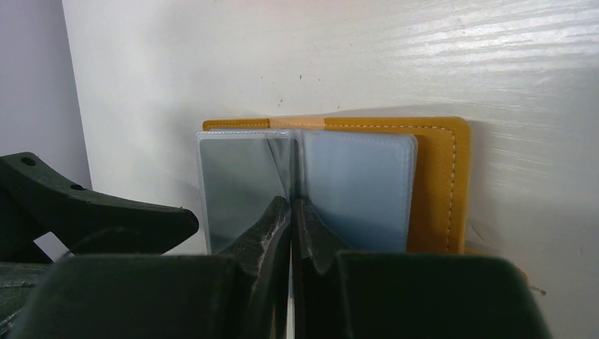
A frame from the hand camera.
Camera distance of the spot at column 275, row 33?
15.1 centimeters.
From this vantage point, how far off is the spot at column 548, row 102?
8.3 centimeters.
Looking at this photo, is the spot at column 249, row 164 farther from the camera than the spot at column 68, row 40?
No.
Out of the spot at column 167, row 164 and the spot at column 521, row 83, which is closer in?
The spot at column 521, row 83.
